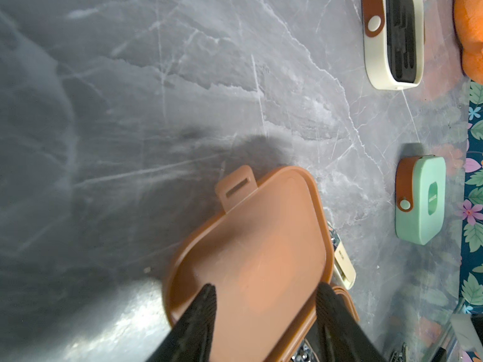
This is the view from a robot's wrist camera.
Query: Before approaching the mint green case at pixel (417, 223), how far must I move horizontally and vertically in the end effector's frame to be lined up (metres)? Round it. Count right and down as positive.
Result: [0.19, 0.08]
